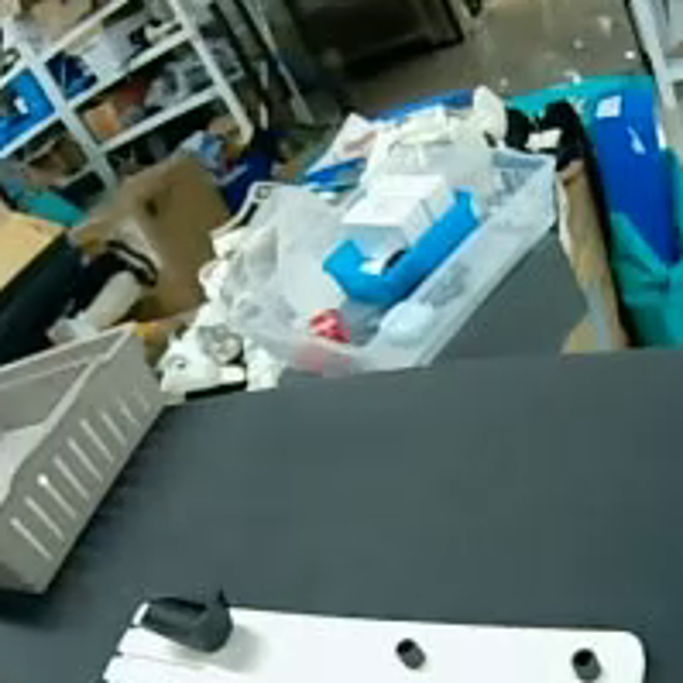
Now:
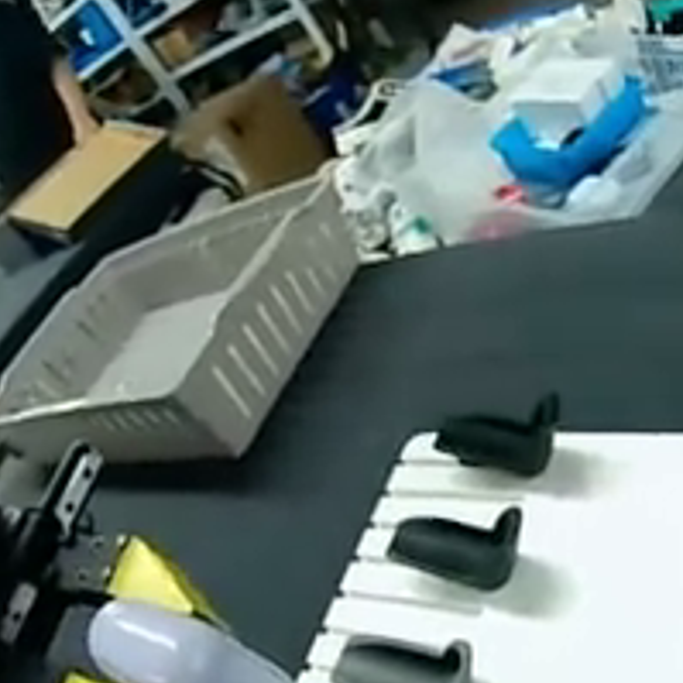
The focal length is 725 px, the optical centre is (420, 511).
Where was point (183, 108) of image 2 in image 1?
[110, 181]
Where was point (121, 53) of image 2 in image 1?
[53, 123]
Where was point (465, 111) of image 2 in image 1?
[325, 219]
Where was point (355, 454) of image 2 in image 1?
[115, 604]
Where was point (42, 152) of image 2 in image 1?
out of view
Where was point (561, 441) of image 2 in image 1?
[240, 619]
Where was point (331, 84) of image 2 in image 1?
[250, 162]
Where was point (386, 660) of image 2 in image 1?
out of view
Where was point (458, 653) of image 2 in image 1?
out of view
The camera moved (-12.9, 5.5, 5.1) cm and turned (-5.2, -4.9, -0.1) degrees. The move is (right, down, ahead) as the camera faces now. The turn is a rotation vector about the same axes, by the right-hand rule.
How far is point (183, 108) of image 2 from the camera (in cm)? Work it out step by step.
Same point in image 1: (110, 181)
Lens distortion: too large to triangulate
Estimated depth ≈ 355.4 cm
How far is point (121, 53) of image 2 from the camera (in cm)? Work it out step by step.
Same point in image 1: (53, 123)
Lens distortion: too large to triangulate
Estimated depth ≈ 332.7 cm
